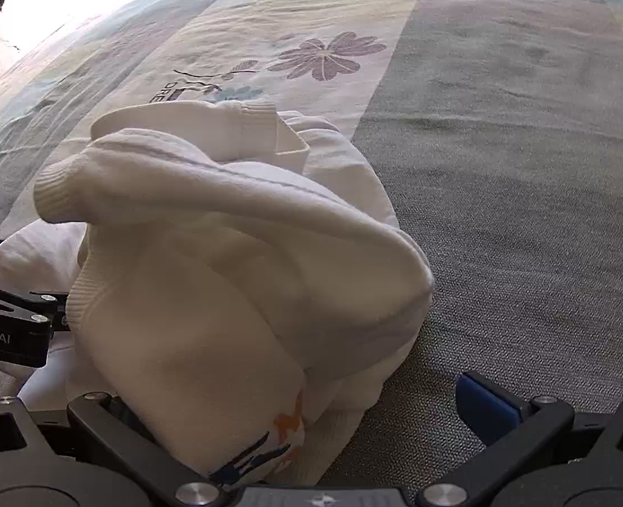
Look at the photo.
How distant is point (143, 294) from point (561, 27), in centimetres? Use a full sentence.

Between point (561, 27) and point (143, 294), the distance is 44.7cm.

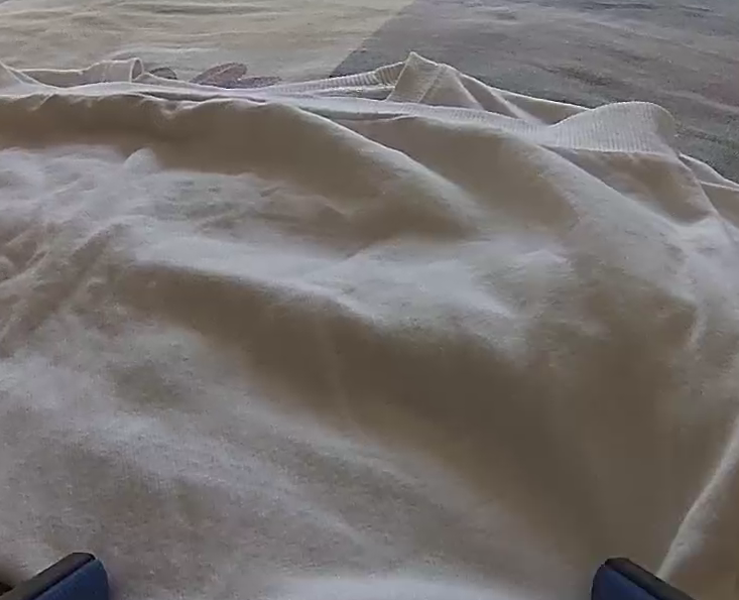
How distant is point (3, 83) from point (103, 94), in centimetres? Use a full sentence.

Between point (103, 94) and point (3, 83), the distance is 10.7cm.

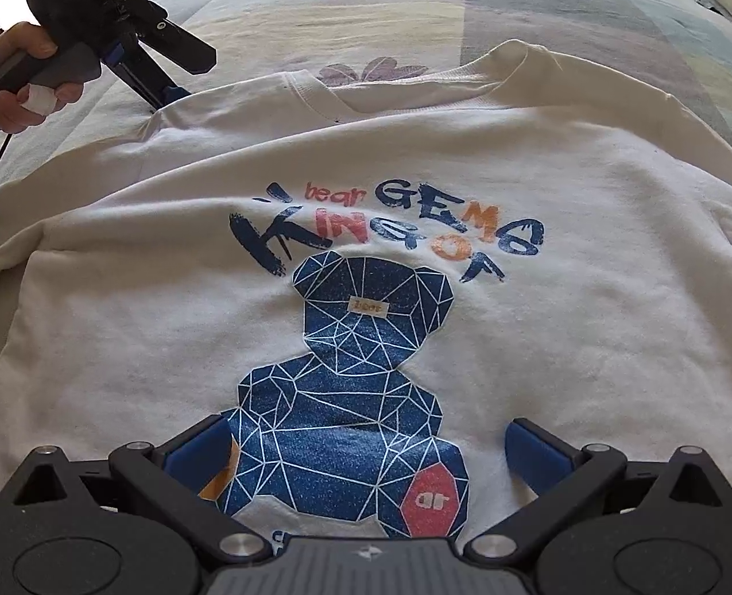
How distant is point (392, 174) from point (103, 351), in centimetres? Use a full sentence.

Between point (103, 351) and point (392, 174), the distance is 17.3cm.

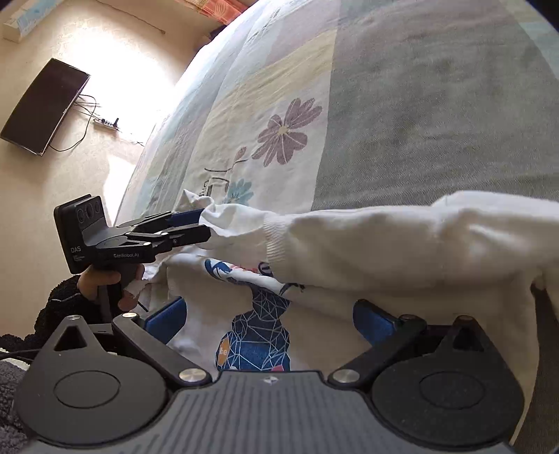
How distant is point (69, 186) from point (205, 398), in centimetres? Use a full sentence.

Between point (205, 398) and point (69, 186), the distance is 196.4cm.

